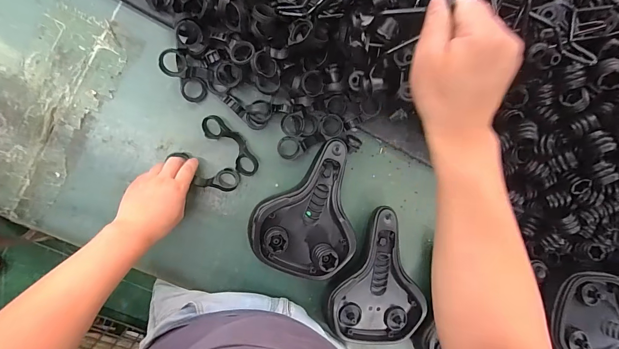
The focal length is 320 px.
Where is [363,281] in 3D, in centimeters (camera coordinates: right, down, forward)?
(9.9, 19.5, 58.0)

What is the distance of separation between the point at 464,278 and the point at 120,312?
4.578 feet

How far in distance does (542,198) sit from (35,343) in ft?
2.61

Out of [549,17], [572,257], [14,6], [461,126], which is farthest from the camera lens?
[572,257]

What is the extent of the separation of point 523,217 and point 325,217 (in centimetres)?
44.0

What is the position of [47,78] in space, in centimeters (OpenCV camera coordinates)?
(-43.7, -16.0, 53.1)

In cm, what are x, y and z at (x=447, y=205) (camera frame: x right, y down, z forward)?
(13.0, 2.9, 30.0)

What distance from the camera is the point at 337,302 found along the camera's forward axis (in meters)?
0.56

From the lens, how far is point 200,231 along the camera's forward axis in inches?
23.08

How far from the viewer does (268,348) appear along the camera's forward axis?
352 millimetres

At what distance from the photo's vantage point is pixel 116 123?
0.55m

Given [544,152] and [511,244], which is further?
[544,152]

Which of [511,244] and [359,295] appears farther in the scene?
[359,295]

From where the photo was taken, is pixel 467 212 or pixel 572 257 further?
pixel 572 257

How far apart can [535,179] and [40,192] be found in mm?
876

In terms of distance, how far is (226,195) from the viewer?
1.938 ft

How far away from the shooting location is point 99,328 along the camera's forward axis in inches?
43.94

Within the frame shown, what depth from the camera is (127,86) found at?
0.55 meters

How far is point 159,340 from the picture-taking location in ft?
1.58

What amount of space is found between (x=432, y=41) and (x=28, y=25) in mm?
633

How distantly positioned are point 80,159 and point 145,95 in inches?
6.06

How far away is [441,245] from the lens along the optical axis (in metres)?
0.32

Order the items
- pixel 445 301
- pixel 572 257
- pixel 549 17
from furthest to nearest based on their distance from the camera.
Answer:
pixel 572 257 > pixel 549 17 > pixel 445 301
